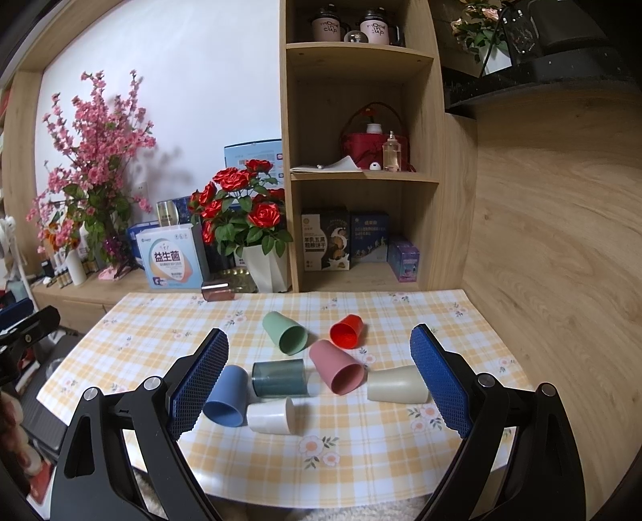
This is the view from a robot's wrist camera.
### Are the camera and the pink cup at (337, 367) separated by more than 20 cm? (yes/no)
Yes

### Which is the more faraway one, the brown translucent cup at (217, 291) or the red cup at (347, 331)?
The brown translucent cup

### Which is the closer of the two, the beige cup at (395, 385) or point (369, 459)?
Point (369, 459)

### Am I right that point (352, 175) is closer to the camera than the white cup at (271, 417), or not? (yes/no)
No

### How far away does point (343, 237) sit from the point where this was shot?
90.1 cm

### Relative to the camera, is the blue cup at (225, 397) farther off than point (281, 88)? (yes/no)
No

